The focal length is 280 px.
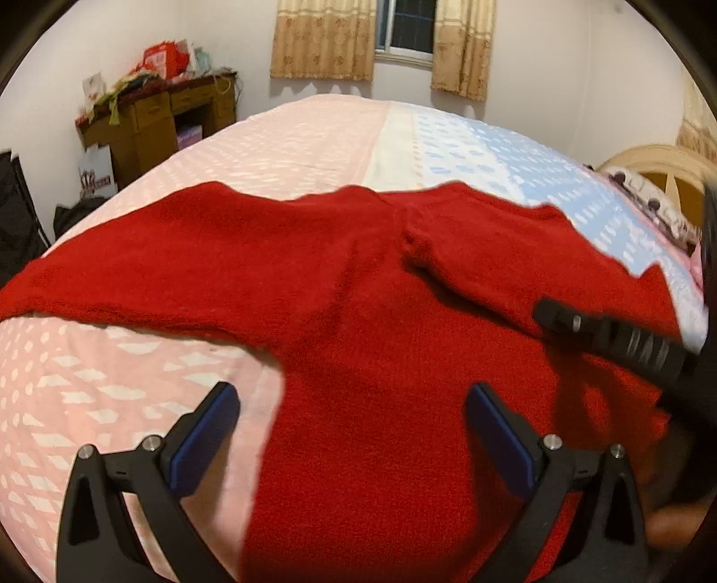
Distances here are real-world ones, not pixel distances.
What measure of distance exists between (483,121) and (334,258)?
219.8cm

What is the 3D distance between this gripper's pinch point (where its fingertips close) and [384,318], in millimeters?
34

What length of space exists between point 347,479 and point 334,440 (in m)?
0.017

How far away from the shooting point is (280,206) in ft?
0.610

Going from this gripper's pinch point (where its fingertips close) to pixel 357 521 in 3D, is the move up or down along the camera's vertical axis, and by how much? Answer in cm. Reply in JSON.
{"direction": "down", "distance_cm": 4.5}

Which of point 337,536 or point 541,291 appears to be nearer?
point 337,536

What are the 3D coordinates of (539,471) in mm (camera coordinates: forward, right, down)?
(55, 55, 48)

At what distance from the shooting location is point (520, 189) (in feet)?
0.919

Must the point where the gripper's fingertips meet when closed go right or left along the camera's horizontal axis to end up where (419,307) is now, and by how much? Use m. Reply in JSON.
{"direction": "right", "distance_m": 0.038}

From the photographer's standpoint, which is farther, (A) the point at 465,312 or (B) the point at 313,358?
(A) the point at 465,312

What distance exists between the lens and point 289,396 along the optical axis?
10.9 cm

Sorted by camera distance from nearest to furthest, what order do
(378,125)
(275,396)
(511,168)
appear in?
(275,396), (511,168), (378,125)

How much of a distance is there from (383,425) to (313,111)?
24.62 inches

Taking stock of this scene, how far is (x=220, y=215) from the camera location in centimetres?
17.6

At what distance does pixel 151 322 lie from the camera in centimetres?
12.2

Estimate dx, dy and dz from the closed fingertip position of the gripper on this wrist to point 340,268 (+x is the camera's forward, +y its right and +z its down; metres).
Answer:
(0.022, -0.005, -0.055)

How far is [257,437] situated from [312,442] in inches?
0.94

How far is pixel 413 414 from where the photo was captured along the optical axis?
0.355ft

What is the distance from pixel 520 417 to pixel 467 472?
0.035 meters

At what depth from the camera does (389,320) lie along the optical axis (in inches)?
5.36

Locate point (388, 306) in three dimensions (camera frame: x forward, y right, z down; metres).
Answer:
(0.141, 0.020, 0.001)

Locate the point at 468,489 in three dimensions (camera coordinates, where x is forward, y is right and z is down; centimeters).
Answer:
(8.6, 4.9, 7.6)

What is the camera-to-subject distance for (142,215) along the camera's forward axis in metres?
0.177

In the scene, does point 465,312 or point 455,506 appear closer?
point 455,506

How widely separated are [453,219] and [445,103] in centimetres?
204.5

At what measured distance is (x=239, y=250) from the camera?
0.536 feet

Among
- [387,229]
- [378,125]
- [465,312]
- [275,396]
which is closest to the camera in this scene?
[275,396]
